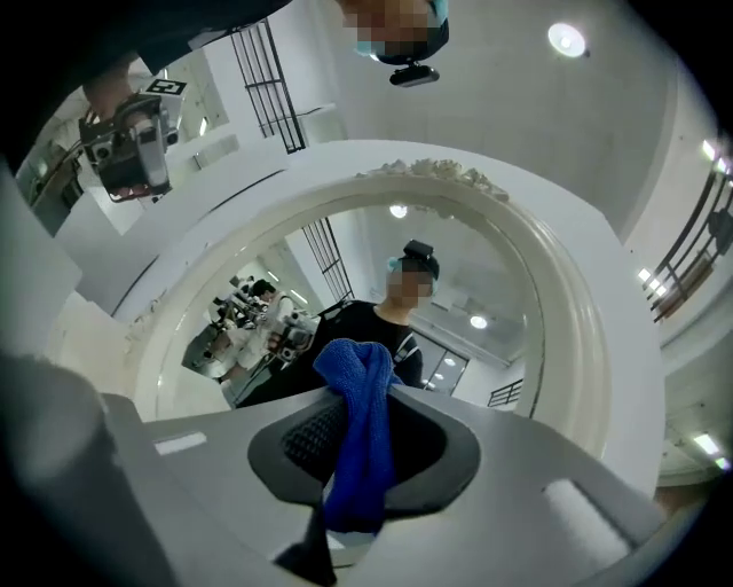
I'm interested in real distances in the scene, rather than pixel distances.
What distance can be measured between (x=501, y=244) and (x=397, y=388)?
0.237 m

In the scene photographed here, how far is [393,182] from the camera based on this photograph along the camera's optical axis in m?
0.318

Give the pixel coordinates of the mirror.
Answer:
(458,297)

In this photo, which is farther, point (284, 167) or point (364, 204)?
point (284, 167)

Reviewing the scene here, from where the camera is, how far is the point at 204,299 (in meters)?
0.261

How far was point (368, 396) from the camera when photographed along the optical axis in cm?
9.2

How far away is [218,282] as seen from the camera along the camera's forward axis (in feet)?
0.915

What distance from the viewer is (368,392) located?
0.093 m

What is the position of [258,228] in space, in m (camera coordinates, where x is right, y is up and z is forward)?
(-0.219, 0.140, 0.307)

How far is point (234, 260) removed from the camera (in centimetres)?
29.4

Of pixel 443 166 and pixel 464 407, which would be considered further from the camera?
pixel 443 166

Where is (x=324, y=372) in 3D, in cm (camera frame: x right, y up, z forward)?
(-2.6, -4.7, 10.3)

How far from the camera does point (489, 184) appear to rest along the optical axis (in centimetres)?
21.7

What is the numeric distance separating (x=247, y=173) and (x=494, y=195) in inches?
52.15

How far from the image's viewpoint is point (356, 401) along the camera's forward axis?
0.288 ft

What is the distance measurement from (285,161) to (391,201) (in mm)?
1176

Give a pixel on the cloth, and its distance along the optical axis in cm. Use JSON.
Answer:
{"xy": [361, 436], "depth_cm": 7.8}

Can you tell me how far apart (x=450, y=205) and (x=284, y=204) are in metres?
0.329

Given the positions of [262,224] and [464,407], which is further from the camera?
[262,224]
